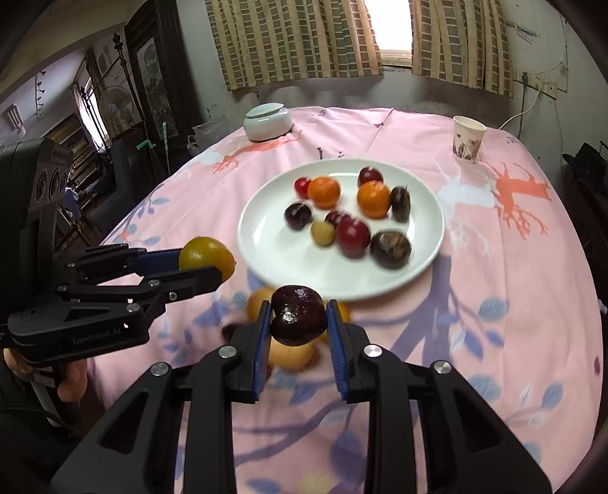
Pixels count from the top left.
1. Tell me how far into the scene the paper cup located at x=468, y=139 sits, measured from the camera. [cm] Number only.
32.0
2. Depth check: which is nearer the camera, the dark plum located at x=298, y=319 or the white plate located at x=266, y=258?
dark plum
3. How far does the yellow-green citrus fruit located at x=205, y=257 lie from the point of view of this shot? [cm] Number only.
14.8
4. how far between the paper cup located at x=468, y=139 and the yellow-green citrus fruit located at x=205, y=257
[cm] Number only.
46.6
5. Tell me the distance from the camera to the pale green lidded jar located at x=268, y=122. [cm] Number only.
54.6
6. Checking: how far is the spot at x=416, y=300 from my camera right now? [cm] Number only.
20.9
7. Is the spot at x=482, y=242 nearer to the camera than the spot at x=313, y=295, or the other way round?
spot at x=313, y=295
